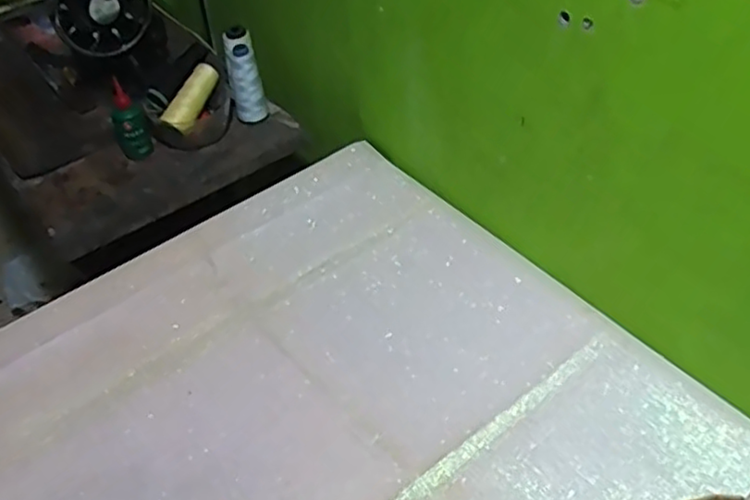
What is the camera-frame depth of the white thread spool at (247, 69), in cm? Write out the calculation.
Opposite edges: (232, 26), (256, 123)
Real size across the line of sight ≈ 14.4 cm
Size in pixels = √((256 − 232)² + (123 − 26)²) = 100 px
Focal length ≈ 690 px
Depth = focal length × real size / size in pixels = 690 × 14.4 / 100 = 99.4 cm
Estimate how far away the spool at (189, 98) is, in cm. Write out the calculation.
Opposite edges: (214, 68), (172, 127)
Real size across the line of sight ≈ 10.4 cm
Size in pixels = √((214 − 172)² + (127 − 68)²) = 72 px
Depth = focal length × real size / size in pixels = 690 × 10.4 / 72 = 99.7 cm
